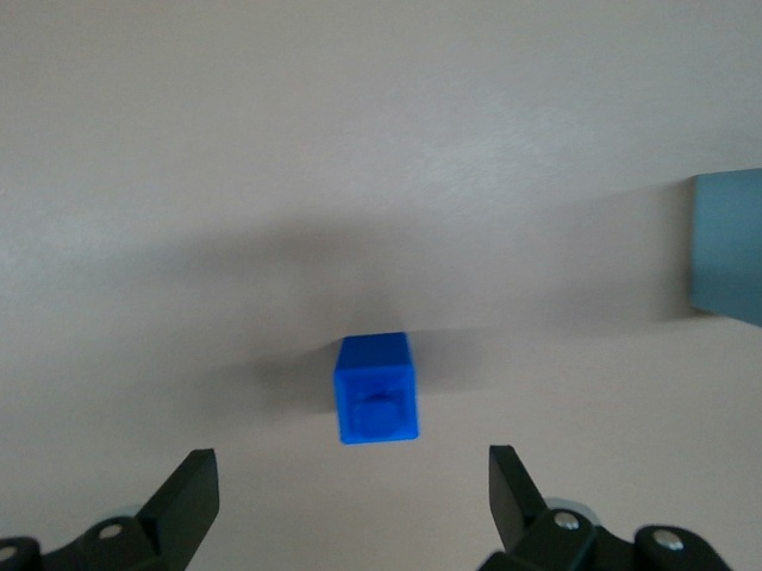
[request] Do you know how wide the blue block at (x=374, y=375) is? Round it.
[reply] 4 cm.
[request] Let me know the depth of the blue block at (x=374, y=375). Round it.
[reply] 26 cm.
